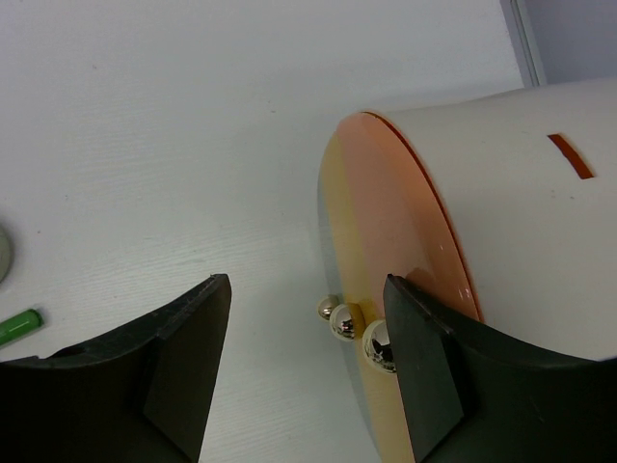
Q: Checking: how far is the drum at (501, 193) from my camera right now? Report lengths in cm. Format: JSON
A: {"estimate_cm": 12.7}
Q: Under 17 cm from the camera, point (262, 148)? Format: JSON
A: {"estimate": false}
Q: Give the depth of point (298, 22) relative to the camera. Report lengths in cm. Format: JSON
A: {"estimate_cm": 39.1}
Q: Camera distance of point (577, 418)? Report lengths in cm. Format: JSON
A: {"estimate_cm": 4.6}
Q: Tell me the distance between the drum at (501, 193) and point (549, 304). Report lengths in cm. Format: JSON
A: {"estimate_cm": 3.8}
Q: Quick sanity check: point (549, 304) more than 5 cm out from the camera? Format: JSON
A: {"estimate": true}
